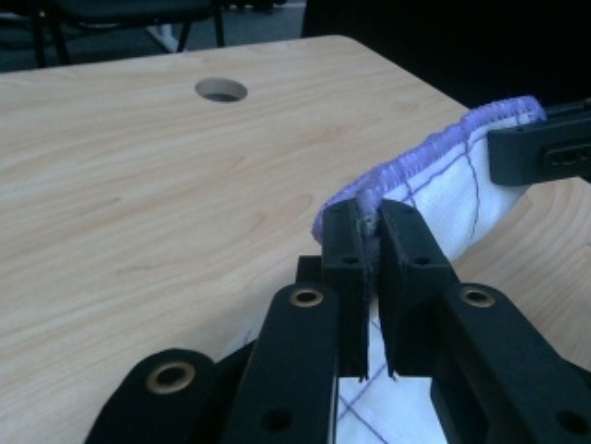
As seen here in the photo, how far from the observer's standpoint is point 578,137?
14.1cm

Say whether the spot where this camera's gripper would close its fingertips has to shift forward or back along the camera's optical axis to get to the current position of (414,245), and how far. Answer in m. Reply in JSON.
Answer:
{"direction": "back", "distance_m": 0.036}

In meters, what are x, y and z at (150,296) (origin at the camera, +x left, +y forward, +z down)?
(0.078, 0.226, 0.041)

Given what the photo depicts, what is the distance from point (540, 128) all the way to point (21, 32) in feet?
6.860

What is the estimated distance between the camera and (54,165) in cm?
29.0

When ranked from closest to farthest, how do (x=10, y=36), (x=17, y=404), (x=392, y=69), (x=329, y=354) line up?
(x=329, y=354), (x=17, y=404), (x=392, y=69), (x=10, y=36)

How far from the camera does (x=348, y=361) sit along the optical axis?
78 mm

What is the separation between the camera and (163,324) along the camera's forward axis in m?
0.216

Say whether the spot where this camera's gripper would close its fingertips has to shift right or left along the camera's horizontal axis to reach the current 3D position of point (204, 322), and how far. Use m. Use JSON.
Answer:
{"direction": "left", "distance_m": 0.068}

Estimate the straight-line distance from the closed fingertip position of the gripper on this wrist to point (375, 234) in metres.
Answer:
0.021

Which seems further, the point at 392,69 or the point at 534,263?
the point at 392,69

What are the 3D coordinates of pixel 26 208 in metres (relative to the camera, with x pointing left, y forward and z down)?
(0.164, 0.260, -0.009)

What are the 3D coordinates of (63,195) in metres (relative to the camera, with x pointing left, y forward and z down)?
(0.149, 0.272, -0.017)

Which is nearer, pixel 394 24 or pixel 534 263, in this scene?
pixel 534 263

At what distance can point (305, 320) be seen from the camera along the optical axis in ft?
0.211

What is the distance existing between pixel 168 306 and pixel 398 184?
0.526 feet

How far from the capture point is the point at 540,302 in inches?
10.22

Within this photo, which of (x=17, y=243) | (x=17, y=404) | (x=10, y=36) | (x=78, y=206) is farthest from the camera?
(x=10, y=36)

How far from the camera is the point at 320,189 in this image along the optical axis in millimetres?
313

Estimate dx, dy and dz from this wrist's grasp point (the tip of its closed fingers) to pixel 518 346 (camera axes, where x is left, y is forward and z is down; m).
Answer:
(-0.010, -0.062, 0.009)

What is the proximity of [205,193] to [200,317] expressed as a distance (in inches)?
3.98

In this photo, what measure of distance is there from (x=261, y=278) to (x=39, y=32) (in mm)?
1153

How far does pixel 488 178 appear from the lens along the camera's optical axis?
15.5 cm

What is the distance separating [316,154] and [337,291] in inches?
11.03

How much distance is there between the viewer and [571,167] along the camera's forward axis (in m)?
0.144

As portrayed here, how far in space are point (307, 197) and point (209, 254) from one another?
90 mm

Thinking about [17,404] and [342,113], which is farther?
[342,113]
